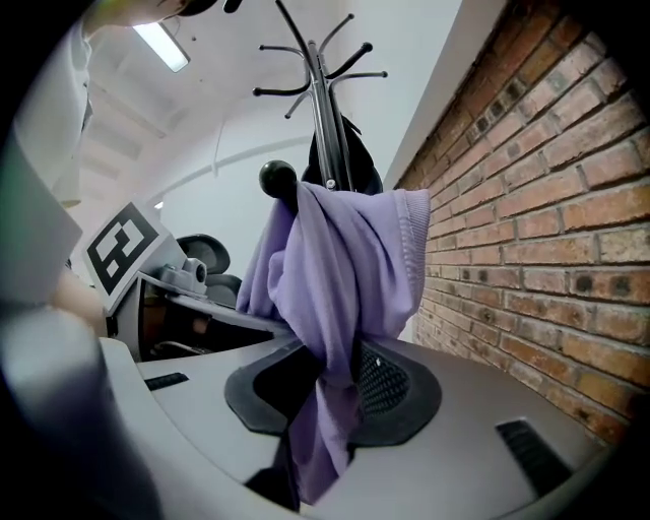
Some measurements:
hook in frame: Yep.
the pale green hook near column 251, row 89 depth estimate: Not in view.
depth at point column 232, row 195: 123.5cm.
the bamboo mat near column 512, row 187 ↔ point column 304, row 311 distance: Not found.
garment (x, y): column 335, row 274
